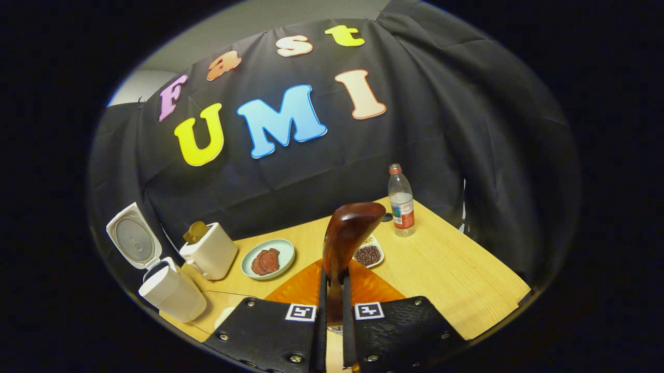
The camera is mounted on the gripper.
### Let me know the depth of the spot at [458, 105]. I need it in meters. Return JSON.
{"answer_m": 0.438}

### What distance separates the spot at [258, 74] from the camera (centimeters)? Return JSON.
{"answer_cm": 53.8}

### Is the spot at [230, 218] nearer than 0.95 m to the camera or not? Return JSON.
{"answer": true}

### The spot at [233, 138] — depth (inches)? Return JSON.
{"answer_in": 23.9}

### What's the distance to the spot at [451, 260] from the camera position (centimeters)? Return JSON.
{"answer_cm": 26.3}

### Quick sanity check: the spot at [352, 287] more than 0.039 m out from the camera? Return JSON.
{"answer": true}

